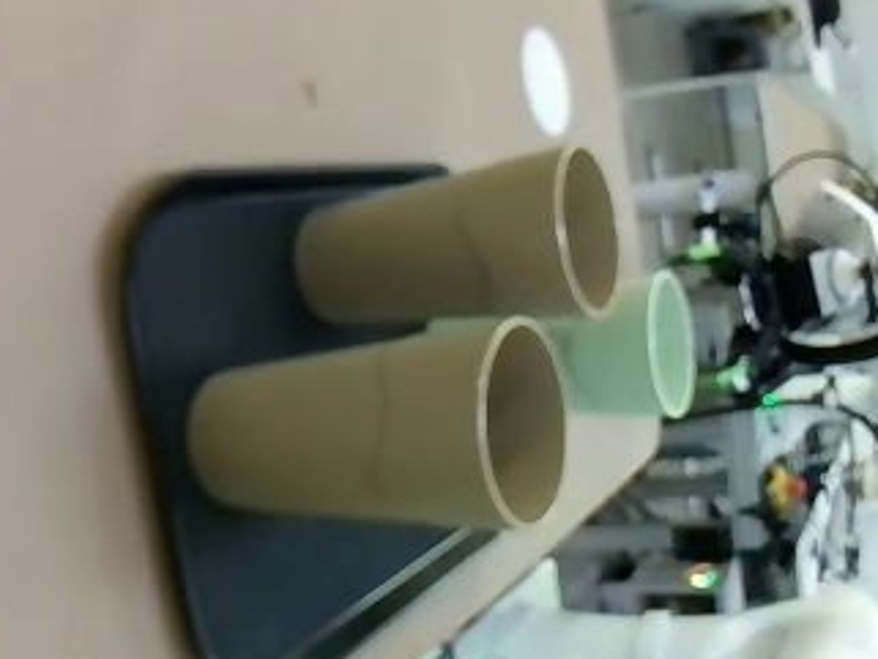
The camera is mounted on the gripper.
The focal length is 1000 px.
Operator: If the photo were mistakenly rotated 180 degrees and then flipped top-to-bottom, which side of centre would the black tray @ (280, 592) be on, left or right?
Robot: right
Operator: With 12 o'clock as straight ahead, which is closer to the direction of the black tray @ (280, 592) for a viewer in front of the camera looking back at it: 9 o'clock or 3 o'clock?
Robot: 3 o'clock
